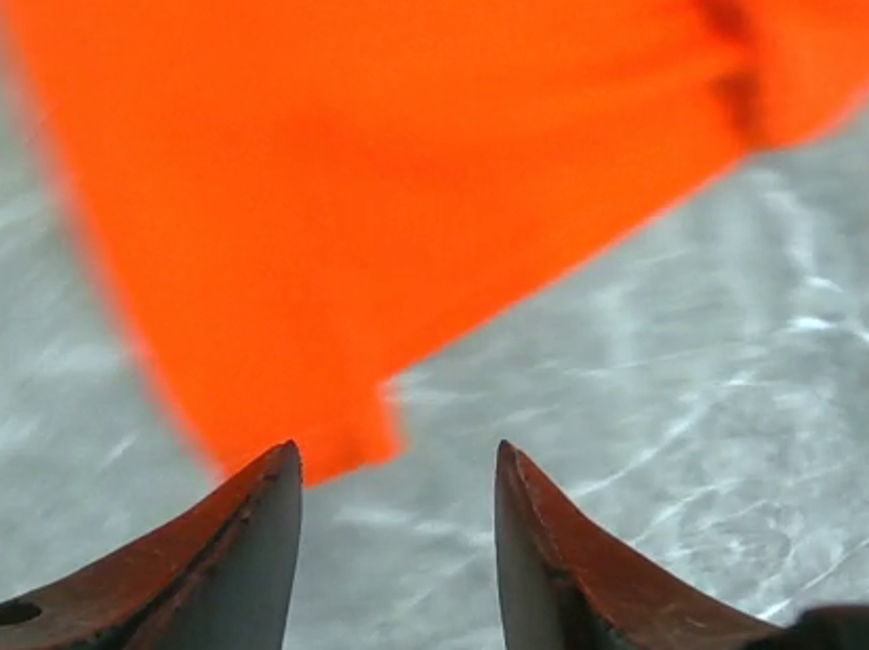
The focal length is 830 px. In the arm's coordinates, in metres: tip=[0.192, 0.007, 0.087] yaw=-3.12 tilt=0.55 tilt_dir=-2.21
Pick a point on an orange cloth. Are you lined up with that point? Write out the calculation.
Orange cloth: pixel (354, 99)
Where the gripper would land: (299, 308)
Error right in the picture: about 0.017 m
Error up in the picture: about 0.052 m
Picture right, in the arm's axes = (cos(yaw), sin(yaw)) = (cos(-3.12), sin(-3.12)) = (-1.000, -0.022)
Picture up, in the arm's axes = (-sin(yaw), cos(yaw)) = (0.022, -1.000)
Move = error right * picture right + error up * picture up = 0.017 * (-1.000, -0.022) + 0.052 * (0.022, -1.000) = (-0.016, -0.052) m
Target = tip + move = (0.192, 0.007) + (-0.016, -0.052) = (0.176, -0.045) m
Length of the move = sqrt((-0.016)^2 + (-0.052)^2) = 0.054 m
Lined up (within 0.02 m)? 0.054 >= 0.02, so no
